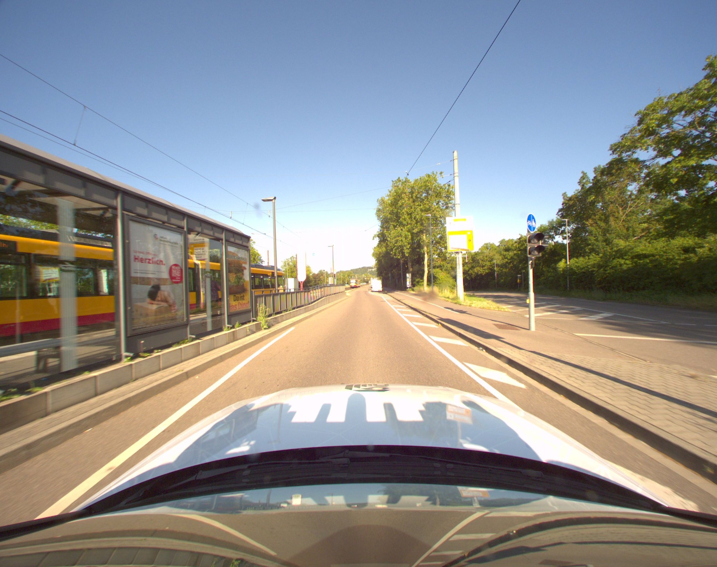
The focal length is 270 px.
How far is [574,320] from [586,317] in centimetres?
126

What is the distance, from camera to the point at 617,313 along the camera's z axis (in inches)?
502

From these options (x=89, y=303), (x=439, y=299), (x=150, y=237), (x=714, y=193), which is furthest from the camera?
(x=439, y=299)

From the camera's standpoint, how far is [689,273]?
1566 cm

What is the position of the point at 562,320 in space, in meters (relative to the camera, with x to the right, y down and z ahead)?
(7.99, 1.54, 10.78)

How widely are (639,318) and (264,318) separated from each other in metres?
14.5

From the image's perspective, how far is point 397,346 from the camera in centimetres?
666

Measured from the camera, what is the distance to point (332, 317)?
1280 centimetres

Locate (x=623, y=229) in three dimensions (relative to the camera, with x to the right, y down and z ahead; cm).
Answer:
(2922, -583, 3013)

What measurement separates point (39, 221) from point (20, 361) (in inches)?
87.7

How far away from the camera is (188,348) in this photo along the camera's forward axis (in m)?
5.17

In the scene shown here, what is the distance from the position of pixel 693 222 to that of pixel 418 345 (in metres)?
17.0

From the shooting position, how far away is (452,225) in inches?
816

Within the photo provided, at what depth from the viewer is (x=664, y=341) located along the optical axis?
6.82 metres

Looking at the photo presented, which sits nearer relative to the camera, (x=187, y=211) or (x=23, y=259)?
(x=187, y=211)

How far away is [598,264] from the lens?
917 inches

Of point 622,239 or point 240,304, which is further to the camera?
point 622,239

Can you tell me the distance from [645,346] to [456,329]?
4303mm

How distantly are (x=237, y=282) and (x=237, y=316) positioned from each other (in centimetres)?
90

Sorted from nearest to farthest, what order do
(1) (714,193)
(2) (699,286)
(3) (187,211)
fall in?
(3) (187,211) < (1) (714,193) < (2) (699,286)

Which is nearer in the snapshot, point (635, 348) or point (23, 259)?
point (635, 348)

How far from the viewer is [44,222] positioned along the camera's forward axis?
4.52 meters

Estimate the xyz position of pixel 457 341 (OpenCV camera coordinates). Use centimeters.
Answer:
(248, 156, 711)
